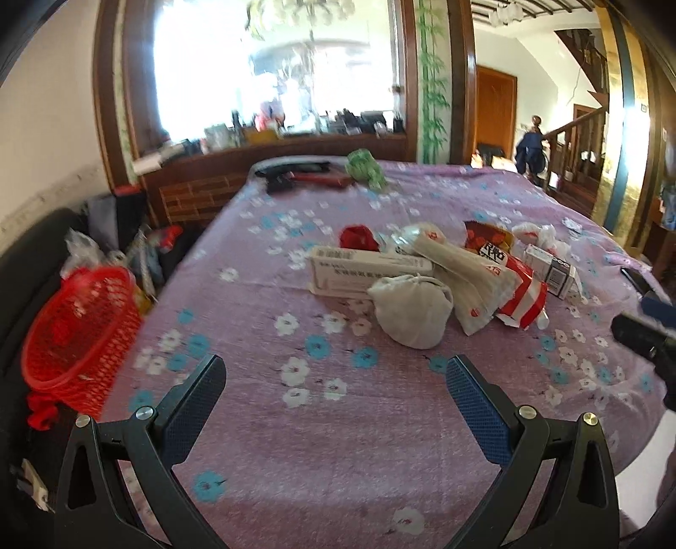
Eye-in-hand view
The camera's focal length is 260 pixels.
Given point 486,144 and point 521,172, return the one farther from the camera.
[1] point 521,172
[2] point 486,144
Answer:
2
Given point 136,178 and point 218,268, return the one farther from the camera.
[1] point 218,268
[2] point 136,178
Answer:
2
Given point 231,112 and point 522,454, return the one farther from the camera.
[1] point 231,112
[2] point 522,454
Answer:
1
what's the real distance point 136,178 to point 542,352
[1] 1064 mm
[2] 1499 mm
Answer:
2
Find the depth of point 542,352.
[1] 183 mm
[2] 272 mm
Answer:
1
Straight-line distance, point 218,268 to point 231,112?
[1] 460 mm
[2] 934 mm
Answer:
2
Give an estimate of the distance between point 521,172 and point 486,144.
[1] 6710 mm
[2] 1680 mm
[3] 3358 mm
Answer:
2
